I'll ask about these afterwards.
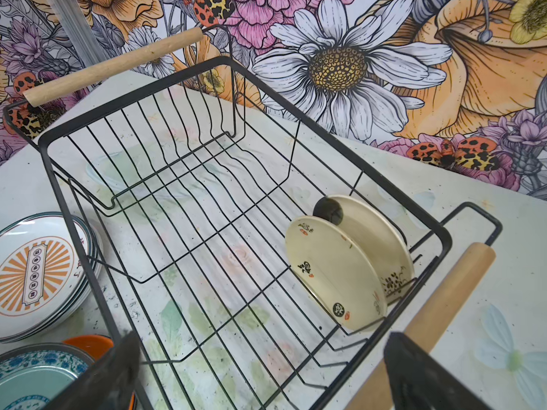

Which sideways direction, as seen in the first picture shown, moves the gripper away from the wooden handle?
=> right
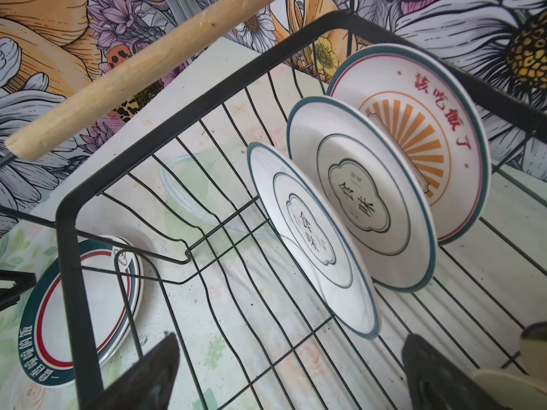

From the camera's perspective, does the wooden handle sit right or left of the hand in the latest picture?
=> left
